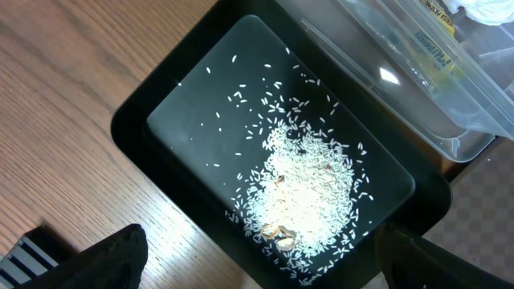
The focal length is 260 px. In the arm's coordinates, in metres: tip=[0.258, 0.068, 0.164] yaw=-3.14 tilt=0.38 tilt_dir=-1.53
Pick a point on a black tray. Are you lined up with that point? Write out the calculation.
Black tray: at (407, 181)
Spot straight below the gripper: (259, 164)
Error right in the image ≈ 0.152 m
Error up in the image ≈ -0.014 m
Image right, in the arm's axes = (cos(yaw), sin(yaw)) = (cos(-3.14), sin(-3.14)) = (-1.000, -0.002)
Image up, in the arm's axes = (-sin(yaw), cos(yaw)) = (0.002, -1.000)
Move = error right * image right + error up * image up = 0.152 * (-1.000, -0.002) + (-0.014) * (0.002, -1.000) = (-0.152, 0.014) m
New position = tip + move = (0.258, 0.068) + (-0.152, 0.014) = (0.106, 0.082) m
Length of the move = sqrt((-0.152)^2 + 0.014^2) = 0.153 m
Lined up (within 0.02 m)? 0.153 >= 0.02, so no
